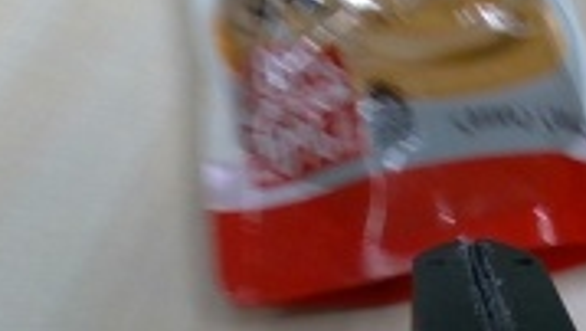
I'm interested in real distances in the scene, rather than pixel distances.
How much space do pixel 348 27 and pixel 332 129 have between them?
0.024 m

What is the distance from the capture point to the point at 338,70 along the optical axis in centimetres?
14.4

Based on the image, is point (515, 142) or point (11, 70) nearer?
point (515, 142)

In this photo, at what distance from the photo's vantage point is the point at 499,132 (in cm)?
13.7

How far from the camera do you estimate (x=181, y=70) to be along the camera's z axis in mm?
162

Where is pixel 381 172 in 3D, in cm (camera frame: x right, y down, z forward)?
(1.7, 0.1, 13.2)

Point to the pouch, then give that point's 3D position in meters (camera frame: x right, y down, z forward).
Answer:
[404,60], at (0.023, -0.021, 0.145)

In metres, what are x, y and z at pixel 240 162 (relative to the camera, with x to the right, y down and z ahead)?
(-0.009, 0.000, 0.141)

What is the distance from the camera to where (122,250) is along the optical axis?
14.1 centimetres

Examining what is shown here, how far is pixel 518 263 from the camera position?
91mm

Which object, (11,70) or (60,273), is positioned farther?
(11,70)

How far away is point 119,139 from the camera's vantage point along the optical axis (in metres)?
0.153

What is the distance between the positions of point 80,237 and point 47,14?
2.09 inches

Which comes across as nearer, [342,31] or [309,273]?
[309,273]

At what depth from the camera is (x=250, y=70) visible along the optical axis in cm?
15.0

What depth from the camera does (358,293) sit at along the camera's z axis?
136 millimetres
